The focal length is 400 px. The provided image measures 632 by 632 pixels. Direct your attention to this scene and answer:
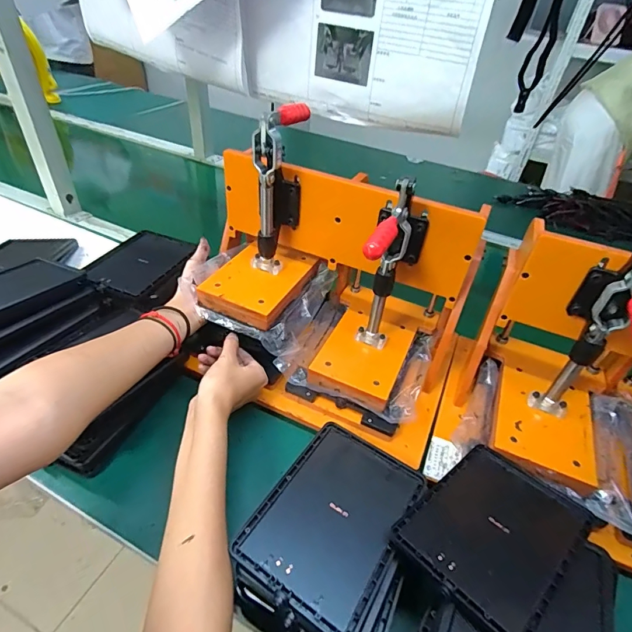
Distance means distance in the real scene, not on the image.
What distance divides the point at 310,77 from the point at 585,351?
0.447 meters

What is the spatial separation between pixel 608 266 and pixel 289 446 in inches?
15.14

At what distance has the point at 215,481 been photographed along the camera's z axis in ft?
1.208

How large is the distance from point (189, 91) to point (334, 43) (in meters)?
0.749

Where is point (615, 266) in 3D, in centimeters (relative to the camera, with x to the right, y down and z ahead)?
(29.2, -4.8, 39.4)

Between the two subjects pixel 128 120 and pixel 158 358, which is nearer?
pixel 158 358

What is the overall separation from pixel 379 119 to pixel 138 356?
15.56 inches

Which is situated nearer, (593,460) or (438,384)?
(593,460)

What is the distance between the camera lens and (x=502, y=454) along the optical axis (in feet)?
1.422

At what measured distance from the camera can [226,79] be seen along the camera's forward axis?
545mm

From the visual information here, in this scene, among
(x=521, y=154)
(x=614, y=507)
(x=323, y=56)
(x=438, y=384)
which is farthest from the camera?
(x=521, y=154)

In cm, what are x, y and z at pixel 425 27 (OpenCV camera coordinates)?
(11.2, -29.6, 41.5)

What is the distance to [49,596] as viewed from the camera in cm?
97.6

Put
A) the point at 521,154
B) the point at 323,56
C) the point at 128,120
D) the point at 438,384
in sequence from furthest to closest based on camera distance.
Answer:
the point at 521,154
the point at 128,120
the point at 438,384
the point at 323,56

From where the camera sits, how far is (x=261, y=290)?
544mm

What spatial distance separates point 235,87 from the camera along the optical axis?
554 mm

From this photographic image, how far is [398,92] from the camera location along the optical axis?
46.5cm

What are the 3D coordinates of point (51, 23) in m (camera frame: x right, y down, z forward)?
(-1.207, -1.338, 1.850)

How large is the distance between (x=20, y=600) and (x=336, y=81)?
4.258ft

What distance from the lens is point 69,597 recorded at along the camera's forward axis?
977 mm

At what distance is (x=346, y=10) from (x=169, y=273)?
41.6cm

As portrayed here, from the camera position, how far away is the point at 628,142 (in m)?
1.582
